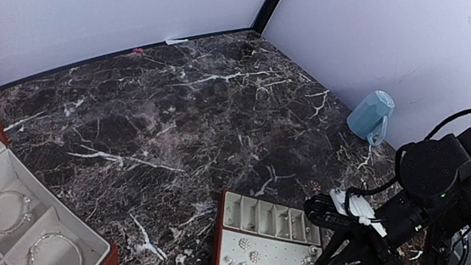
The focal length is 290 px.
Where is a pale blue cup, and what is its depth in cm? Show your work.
Location: (368, 119)
Edges: (358, 105), (387, 125)
Span in pixels = √((387 - 358)² + (125 - 105)²) = 35 px
Real span ≈ 8.4 cm
Depth = focal length × real span / span in pixels = 290 × 8.4 / 35 = 69.6 cm
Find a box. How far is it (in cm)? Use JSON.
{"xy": [55, 249], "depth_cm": 24.1}
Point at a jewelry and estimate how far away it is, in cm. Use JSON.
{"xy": [32, 252], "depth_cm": 21.9}
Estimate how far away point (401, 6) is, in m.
0.663
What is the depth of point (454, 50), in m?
0.620
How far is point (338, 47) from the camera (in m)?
0.813
